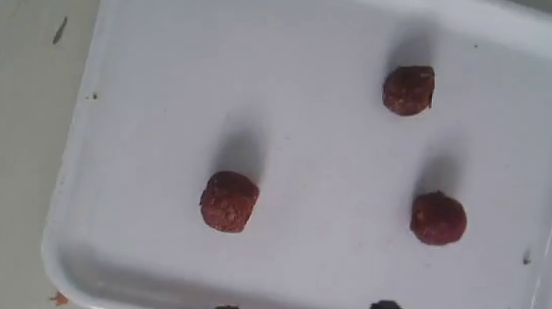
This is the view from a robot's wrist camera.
[request] How much jaw opening does the dates require? (Unit: cm) Reply in plain English.
[reply] Measured across, the dates comes to 2.4cm.
